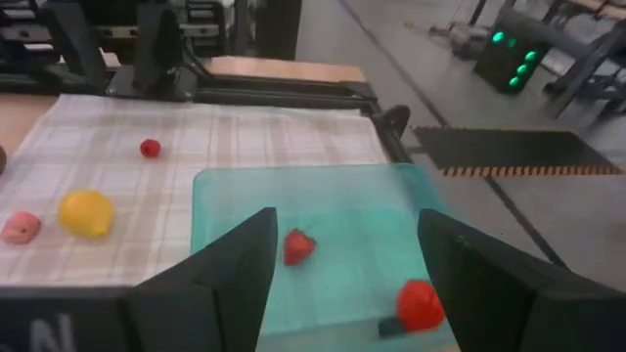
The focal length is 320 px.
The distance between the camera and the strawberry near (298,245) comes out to 31.8 cm.
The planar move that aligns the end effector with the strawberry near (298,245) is 2.4 cm left and 12.3 cm down.
